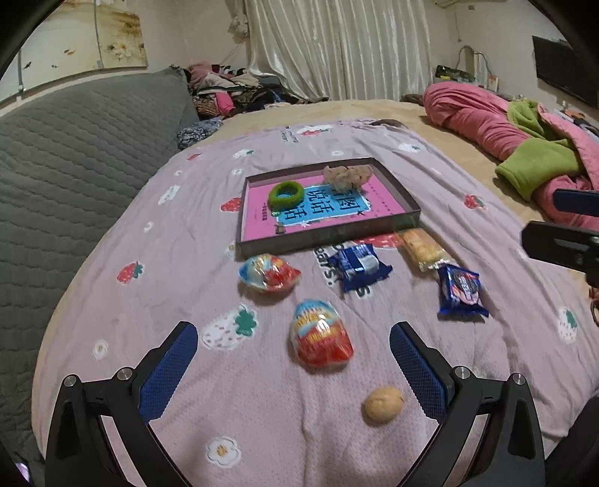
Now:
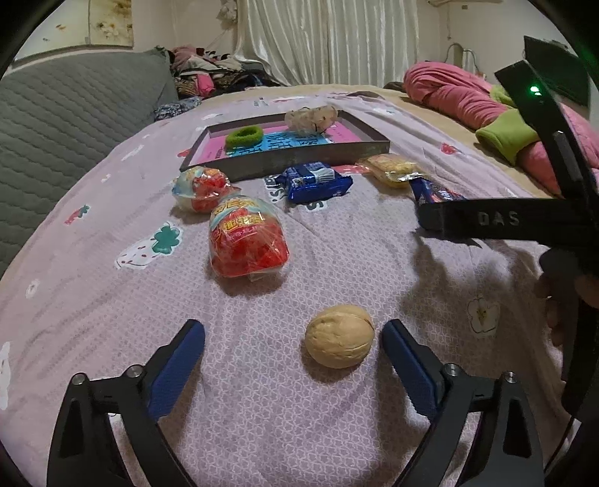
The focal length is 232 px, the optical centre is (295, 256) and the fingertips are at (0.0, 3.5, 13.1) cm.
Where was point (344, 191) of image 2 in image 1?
[385, 276]
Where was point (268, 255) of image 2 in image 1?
[340, 354]
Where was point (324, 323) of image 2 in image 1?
[377, 401]
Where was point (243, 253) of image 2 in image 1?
[324, 354]
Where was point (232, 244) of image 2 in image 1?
[317, 350]
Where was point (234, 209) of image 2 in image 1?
[315, 323]
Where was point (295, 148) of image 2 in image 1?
[340, 223]
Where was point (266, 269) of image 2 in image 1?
[338, 361]
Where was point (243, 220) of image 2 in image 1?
[324, 333]
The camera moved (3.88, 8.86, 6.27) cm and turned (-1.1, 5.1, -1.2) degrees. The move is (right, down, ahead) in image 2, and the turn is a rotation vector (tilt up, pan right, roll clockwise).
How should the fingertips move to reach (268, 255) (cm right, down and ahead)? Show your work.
In image 1: (340, 354)
Lens distortion: too large to triangulate
Estimated depth ≈ 14.0 cm
Right of the camera = (x − centre x) × depth ÷ focal length = (268 − 295) × 14.0 ÷ 232 = -1.6 cm
Down from the camera = (y − centre y) × depth ÷ focal length = (255 − 256) × 14.0 ÷ 232 = -0.1 cm
Offset = (right, down, depth) − fingertips = (-1.6, -0.1, 14.0) − (0.0, 3.5, 13.1) = (-1.6, -3.6, 0.9) cm
Between the fingers? no
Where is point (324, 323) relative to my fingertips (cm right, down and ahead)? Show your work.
In image 1: (377, 401)
Lens distortion: too large to triangulate
Estimated depth ≈ 10.3 cm
Right of the camera = (x − centre x) × depth ÷ focal length = (324 − 295) × 10.3 ÷ 232 = 1.3 cm
Down from the camera = (y − centre y) × depth ÷ focal length = (323 − 256) × 10.3 ÷ 232 = 3.0 cm
Offset = (right, down, depth) − fingertips = (1.3, 3.0, 10.3) − (0.0, 3.5, 13.1) = (1.3, -0.5, -2.8) cm
Between the fingers? maybe
